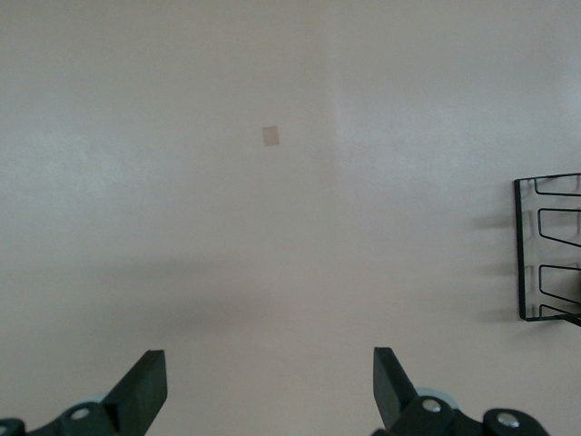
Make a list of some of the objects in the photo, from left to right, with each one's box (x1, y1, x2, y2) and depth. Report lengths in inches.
1. beige square tape: [262, 125, 280, 146]; 21.4 in
2. black wire rack: [514, 173, 581, 326]; 21.5 in

